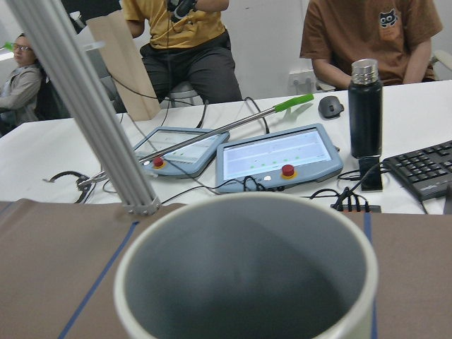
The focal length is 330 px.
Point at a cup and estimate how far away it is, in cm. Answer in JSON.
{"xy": [247, 265], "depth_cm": 16.2}
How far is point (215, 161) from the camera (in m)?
0.910
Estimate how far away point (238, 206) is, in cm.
15.1
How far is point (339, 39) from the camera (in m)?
1.386
